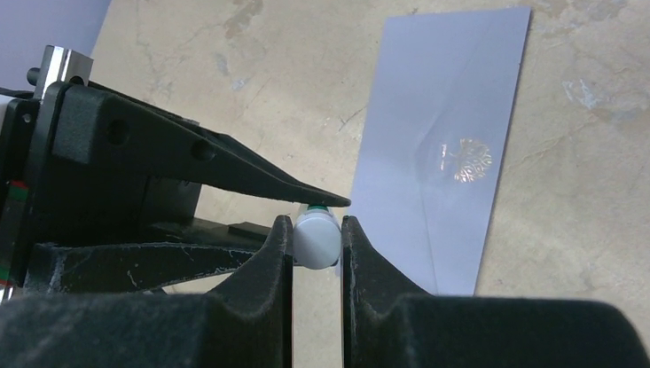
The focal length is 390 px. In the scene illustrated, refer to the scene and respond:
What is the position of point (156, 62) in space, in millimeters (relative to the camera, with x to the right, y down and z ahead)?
(-217, -156, 490)

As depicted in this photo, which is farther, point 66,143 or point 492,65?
point 492,65

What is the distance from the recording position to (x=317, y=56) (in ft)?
1.167

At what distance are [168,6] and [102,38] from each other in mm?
159

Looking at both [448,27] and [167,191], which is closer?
[167,191]

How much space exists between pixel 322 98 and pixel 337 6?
0.086 m

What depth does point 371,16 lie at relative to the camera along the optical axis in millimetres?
330

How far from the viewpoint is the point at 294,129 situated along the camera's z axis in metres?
0.362

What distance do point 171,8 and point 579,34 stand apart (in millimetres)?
450

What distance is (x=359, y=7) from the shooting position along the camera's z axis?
1.106ft

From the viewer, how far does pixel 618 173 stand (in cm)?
23.0

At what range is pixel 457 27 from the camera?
0.288m

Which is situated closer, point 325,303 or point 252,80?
point 325,303

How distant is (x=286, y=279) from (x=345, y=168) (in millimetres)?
216

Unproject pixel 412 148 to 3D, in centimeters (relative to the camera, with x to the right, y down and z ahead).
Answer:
(6.7, -2.7, 29.7)

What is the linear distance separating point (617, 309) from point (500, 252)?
0.247 meters

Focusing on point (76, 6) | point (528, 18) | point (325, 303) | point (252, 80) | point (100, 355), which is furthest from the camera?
point (76, 6)

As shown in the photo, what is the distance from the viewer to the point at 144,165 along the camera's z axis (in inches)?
4.89

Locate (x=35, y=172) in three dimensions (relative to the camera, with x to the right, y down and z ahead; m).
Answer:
(-0.082, -0.003, 0.108)

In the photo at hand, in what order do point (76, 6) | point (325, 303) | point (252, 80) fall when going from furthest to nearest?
1. point (76, 6)
2. point (252, 80)
3. point (325, 303)

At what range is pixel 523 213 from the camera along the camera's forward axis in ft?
0.835

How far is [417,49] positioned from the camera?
304mm

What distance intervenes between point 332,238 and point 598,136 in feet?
0.652
